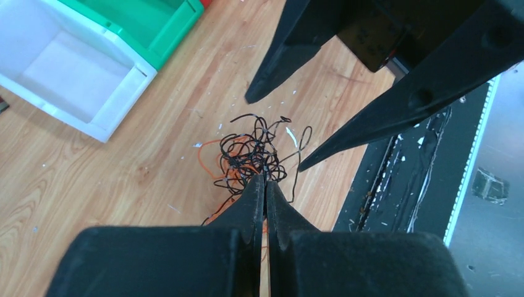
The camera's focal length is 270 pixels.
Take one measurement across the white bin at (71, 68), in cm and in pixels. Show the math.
Actual span ≈ 12.1 cm
Edge pixels: (37, 106), (88, 19)
Span in pixels = √((88 - 37)² + (106 - 19)²) = 101 px
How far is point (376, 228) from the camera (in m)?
0.385
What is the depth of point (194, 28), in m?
0.419
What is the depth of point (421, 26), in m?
0.121
